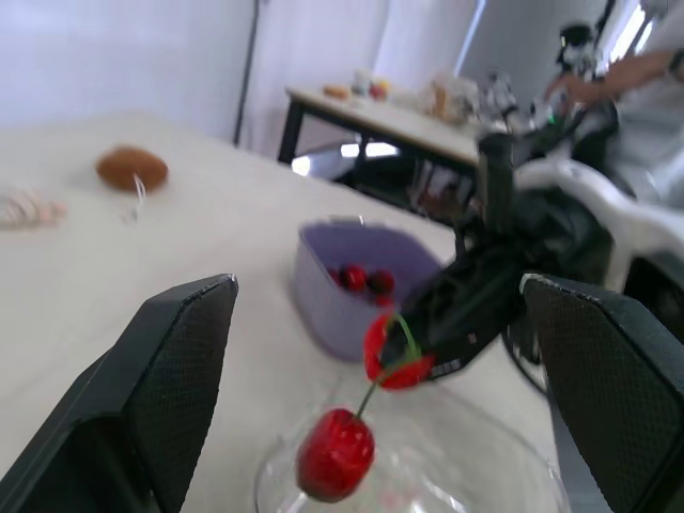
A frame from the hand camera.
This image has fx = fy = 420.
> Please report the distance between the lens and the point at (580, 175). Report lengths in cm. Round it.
16cm
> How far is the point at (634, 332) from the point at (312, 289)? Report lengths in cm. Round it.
33cm
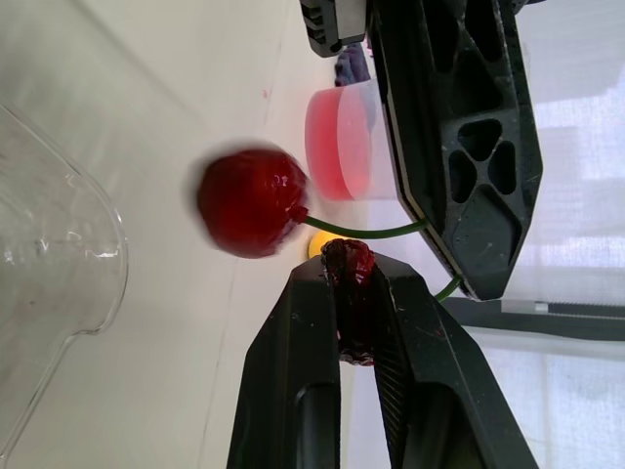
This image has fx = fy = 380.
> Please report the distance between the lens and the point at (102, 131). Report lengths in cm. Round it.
23cm
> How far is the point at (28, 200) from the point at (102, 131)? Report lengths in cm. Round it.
6cm
